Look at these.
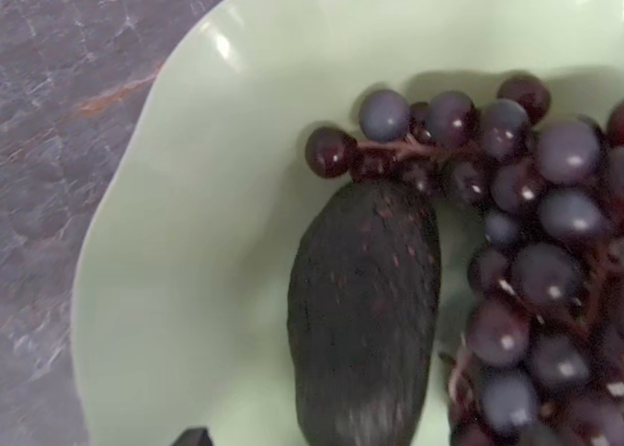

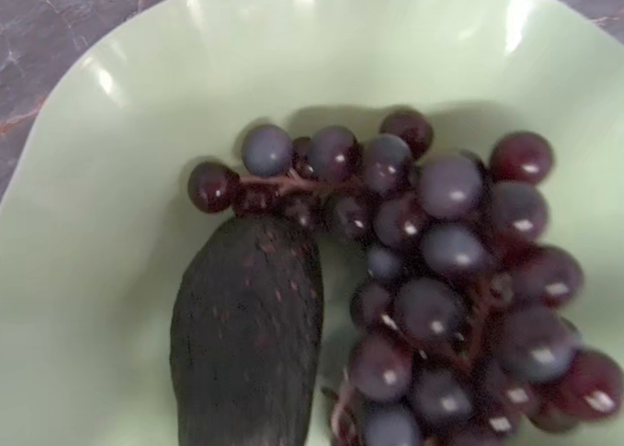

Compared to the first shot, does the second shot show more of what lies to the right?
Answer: yes
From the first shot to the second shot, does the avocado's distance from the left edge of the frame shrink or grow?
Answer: shrink
